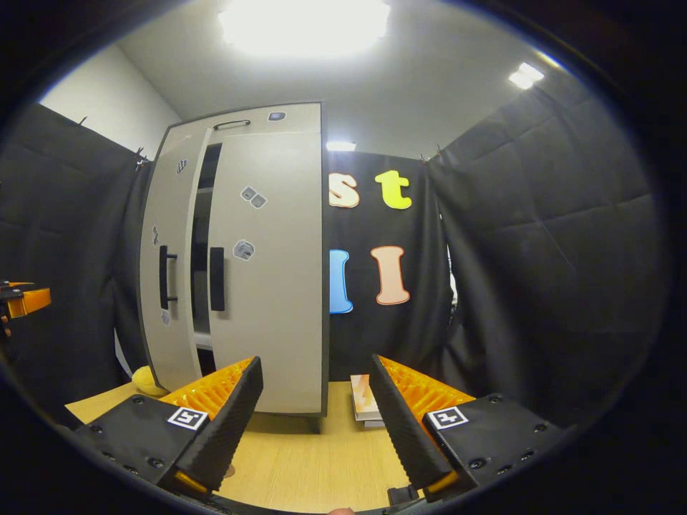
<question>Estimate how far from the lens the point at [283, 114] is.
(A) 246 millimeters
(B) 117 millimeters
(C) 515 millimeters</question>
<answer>(C)</answer>
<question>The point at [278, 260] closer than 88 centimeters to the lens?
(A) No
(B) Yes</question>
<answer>(B)</answer>
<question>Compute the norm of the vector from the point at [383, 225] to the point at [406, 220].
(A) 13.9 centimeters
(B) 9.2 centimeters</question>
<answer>(A)</answer>
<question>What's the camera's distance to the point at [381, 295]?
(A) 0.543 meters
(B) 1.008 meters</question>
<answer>(B)</answer>
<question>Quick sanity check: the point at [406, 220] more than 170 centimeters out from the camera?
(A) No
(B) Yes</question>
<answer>(A)</answer>
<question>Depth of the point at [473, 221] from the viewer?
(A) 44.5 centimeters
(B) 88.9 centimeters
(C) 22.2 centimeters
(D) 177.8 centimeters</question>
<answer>(B)</answer>
